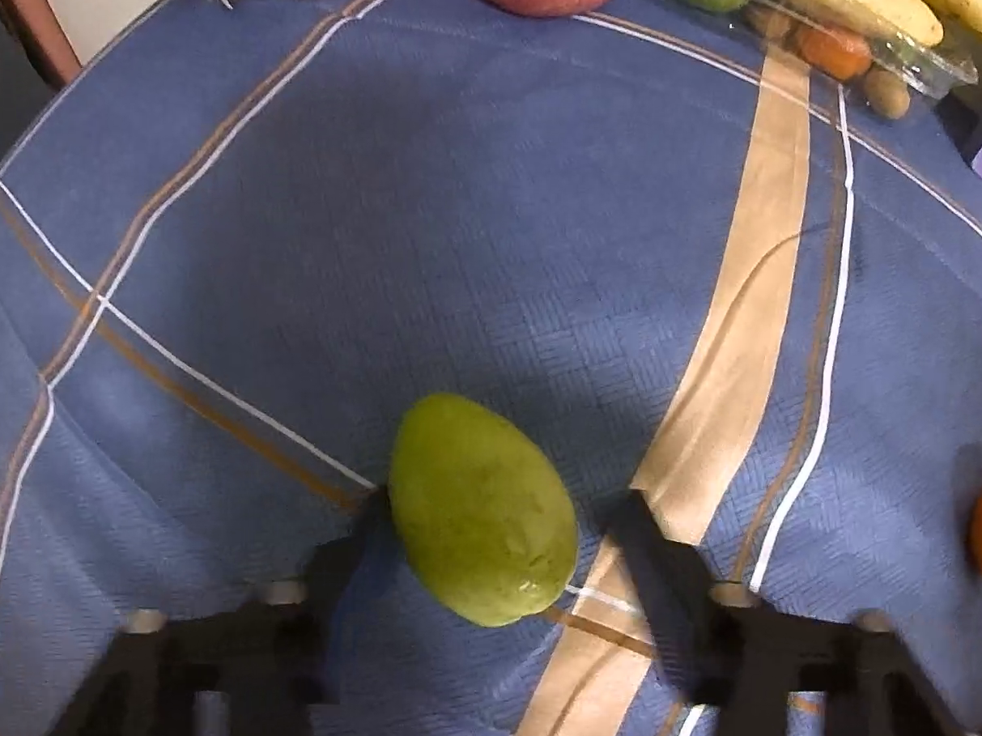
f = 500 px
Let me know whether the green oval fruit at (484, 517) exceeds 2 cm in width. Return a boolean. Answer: true
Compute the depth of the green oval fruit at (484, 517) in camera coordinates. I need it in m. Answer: It's 0.087 m away.
